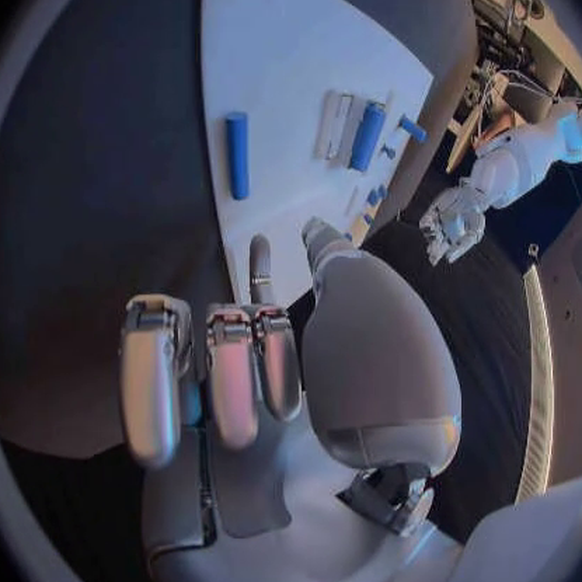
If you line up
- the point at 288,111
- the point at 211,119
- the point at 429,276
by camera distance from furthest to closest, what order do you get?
the point at 429,276
the point at 288,111
the point at 211,119

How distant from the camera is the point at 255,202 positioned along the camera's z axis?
16.4 cm

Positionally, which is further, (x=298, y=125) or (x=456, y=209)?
(x=456, y=209)

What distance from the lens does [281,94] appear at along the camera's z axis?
108 mm

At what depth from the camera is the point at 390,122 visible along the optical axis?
0.202 meters

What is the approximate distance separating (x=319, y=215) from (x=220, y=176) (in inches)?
6.17

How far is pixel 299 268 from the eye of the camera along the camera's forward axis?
31.6 centimetres

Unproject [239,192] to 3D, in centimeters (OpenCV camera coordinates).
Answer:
(-3.8, -5.6, 12.5)

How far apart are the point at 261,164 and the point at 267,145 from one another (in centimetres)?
1.4

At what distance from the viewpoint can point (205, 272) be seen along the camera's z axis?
18.1cm

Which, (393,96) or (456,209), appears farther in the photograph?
(456,209)

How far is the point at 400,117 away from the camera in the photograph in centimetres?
20.8

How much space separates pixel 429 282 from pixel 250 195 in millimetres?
1112

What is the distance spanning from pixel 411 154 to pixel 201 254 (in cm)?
47.9

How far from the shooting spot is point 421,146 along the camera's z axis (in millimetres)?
358

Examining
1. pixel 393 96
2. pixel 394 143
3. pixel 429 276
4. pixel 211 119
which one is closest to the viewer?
pixel 211 119

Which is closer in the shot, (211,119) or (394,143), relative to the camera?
(211,119)

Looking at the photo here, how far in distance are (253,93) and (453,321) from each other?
1281 millimetres

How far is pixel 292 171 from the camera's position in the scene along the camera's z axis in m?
0.167

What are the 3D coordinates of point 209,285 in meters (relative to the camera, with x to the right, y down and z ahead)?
(-0.090, -0.005, 0.197)

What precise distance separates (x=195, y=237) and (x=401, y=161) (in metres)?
0.425

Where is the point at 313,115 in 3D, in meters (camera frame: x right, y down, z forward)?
(0.018, -0.125, 0.137)

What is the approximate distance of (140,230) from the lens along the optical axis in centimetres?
10.9
